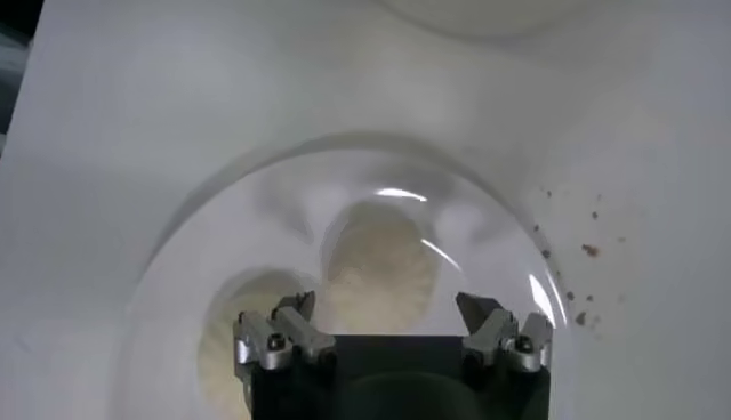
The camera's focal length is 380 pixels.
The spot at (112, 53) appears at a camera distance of 27.1 centimetres.
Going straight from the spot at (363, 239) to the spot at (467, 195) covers 8.3 centimetres.
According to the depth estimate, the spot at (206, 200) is 27.3 centimetres from the camera.
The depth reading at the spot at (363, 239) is 25.7 centimetres.
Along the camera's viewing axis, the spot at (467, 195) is 27.5 centimetres out.
